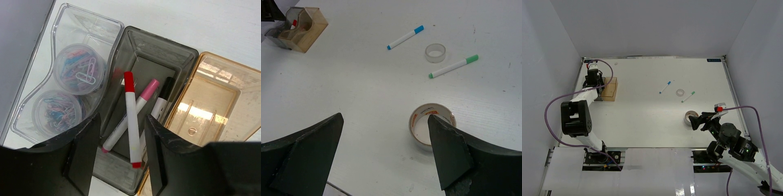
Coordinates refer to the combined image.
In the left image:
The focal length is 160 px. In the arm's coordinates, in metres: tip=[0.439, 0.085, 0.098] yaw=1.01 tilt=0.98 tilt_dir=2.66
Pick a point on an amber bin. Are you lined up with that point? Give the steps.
Amber bin: at (216, 94)
Going straight down, the gripper lands at: (127, 117)
Gap right in the image ≈ 0.115 m
Gap up in the image ≈ 0.030 m
Image right, in the arm's axes = (cos(yaw), sin(yaw)) = (cos(1.01), sin(1.01)) = (0.532, 0.847)
Image up, in the arm's axes = (-sin(yaw), cos(yaw)) = (-0.847, 0.532)
Move = gap right · image right + gap up · image up = 0.115 · (0.532, 0.847) + 0.030 · (-0.847, 0.532) = (0.036, 0.113) m
Target = tip + move = (0.439, 0.085) + (0.036, 0.113) = (0.475, 0.198) m
Distance to move = √(0.036² + 0.113²) = 0.119 m
Lined up (within 0.02 m)? 0.119 ≥ 0.02, so no
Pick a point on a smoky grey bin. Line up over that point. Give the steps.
Smoky grey bin: at (163, 40)
Going straight down, the gripper lands at: (127, 117)
Gap right in the image ≈ 0.040 m
Gap up in the image ≈ 0.079 m
Image right, in the arm's axes = (cos(yaw), sin(yaw)) = (cos(1.01), sin(1.01)) = (0.532, 0.847)
Image up, in the arm's axes = (-sin(yaw), cos(yaw)) = (-0.847, 0.532)
Move = gap right · image right + gap up · image up = 0.040 · (0.532, 0.847) + 0.079 · (-0.847, 0.532) = (-0.046, 0.076) m
Target = tip + move = (0.439, 0.085) + (-0.046, 0.076) = (0.393, 0.161) m
Distance to move = √((-0.046)² + 0.076²) = 0.089 m
Lined up to begin with (within 0.02 m)? 0.089 ≥ 0.02, so no
